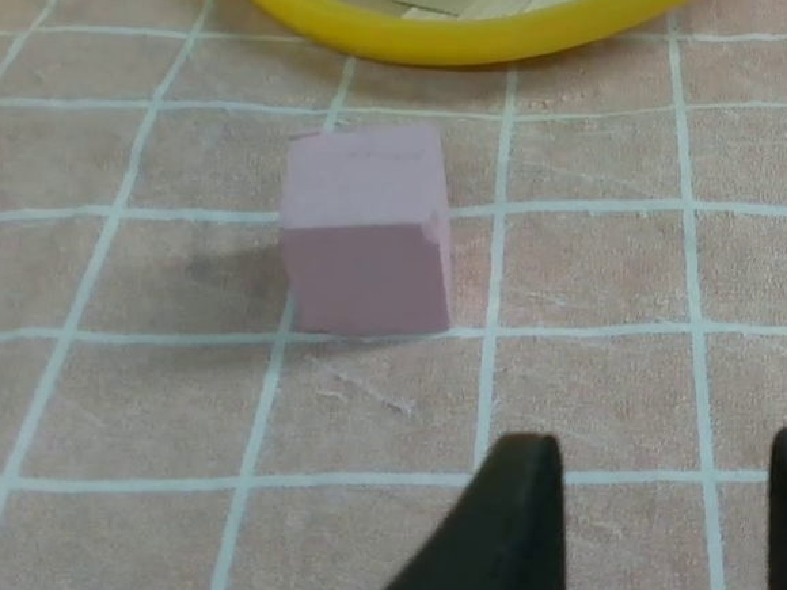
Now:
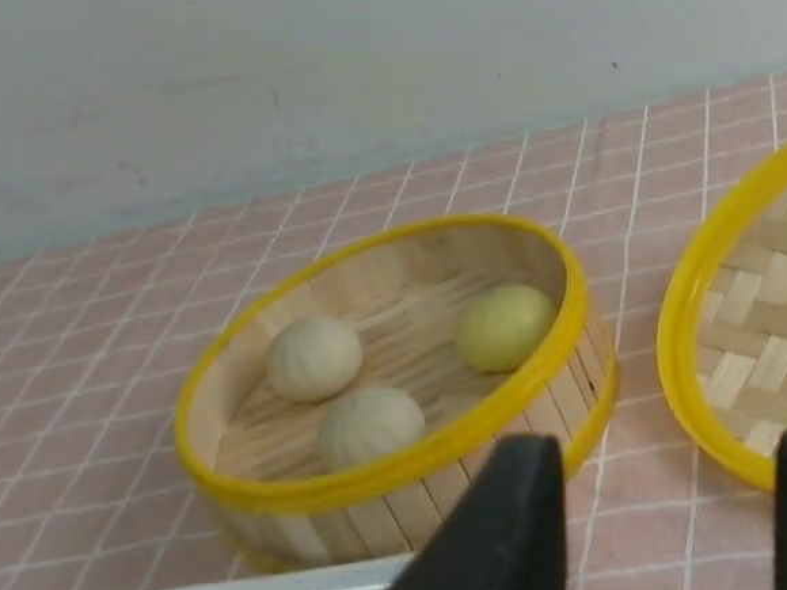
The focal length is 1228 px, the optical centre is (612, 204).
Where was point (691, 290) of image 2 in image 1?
out of view
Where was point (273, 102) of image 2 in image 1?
out of view
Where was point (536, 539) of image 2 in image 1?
on the gripper
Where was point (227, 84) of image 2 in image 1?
out of view
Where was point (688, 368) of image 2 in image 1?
out of view
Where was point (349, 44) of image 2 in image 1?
out of view
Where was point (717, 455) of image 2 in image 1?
out of view
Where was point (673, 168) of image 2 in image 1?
out of view
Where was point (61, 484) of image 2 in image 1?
out of view
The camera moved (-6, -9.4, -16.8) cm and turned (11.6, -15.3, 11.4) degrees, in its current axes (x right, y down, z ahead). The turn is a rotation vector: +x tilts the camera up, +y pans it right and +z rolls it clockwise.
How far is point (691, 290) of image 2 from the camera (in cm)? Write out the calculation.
Same point in image 1: out of view, so can't triangulate
Depth by eye ≈ 65.4 cm
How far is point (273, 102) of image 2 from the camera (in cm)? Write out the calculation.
Same point in image 1: out of view, so can't triangulate
Depth by eye ≈ 97.8 cm
